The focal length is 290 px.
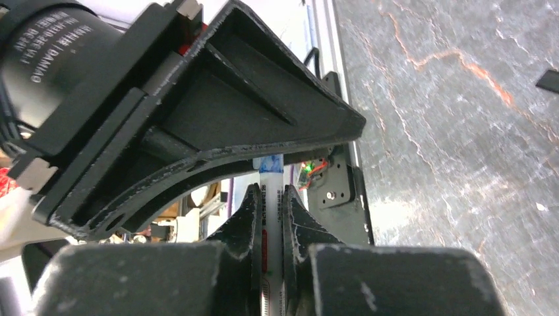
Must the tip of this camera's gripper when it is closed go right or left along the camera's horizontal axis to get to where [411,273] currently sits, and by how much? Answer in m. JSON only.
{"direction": "right", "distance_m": 0.017}

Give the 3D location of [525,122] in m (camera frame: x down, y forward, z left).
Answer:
(-0.028, 0.211, -0.185)

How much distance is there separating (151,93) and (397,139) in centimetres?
27.4

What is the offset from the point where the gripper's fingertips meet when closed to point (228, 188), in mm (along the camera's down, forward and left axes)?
(67, 657, 139)

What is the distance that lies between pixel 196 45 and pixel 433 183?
25.3 cm

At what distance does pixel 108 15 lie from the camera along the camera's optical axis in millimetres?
533

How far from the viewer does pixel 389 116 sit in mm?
329

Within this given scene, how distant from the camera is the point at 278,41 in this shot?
11.8 centimetres

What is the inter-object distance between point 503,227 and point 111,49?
0.275m

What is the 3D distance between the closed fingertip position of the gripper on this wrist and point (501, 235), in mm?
190

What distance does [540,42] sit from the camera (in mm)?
209

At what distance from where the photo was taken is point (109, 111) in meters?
0.101

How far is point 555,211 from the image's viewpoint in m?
0.191

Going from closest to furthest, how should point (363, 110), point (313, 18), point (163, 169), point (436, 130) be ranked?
point (163, 169) → point (436, 130) → point (363, 110) → point (313, 18)

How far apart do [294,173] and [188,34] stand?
0.388 m

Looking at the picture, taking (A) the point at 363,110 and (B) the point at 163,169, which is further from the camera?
(A) the point at 363,110

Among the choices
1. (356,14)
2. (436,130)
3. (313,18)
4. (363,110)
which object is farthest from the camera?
(313,18)

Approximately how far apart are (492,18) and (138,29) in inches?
11.04

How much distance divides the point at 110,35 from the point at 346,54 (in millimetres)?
361

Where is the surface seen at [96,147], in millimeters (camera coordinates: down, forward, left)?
(-4, 89, 57)

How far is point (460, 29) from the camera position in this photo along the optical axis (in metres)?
0.265

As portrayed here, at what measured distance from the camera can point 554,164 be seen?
194 mm

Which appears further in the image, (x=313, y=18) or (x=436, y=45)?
(x=313, y=18)

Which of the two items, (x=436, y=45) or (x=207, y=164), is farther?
(x=436, y=45)

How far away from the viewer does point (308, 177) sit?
43.3 centimetres

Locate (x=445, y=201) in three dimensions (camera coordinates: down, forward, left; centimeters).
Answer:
(3.9, 25.9, -15.3)

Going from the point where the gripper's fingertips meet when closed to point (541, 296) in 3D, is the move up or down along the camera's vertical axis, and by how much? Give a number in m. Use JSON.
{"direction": "down", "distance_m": 0.077}
